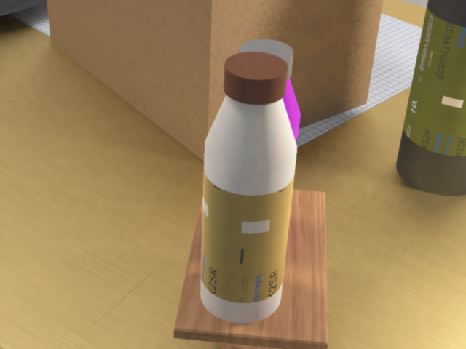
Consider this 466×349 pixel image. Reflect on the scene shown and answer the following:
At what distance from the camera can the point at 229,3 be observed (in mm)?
602

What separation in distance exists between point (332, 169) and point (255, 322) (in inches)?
10.86

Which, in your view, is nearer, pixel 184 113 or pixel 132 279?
pixel 132 279

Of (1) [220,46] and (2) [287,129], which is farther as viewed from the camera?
(1) [220,46]

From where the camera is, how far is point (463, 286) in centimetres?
55.5

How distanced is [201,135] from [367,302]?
0.708ft

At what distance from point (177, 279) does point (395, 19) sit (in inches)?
21.85

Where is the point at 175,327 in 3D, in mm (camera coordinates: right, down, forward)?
(-32, 83, 418)

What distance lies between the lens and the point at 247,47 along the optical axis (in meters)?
0.42

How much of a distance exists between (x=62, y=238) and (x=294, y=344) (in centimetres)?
23.5

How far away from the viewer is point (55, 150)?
681 mm

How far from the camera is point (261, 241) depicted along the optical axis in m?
0.39

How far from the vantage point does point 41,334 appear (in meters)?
0.50

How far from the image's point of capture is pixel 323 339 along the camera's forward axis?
0.41 metres

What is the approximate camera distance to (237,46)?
2.062ft

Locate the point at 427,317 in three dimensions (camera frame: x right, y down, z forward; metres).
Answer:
(0.134, 0.098, 0.527)

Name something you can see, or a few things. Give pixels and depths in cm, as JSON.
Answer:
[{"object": "bottle", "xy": [247, 191], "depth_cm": 37.3}]

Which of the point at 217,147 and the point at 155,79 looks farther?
the point at 155,79
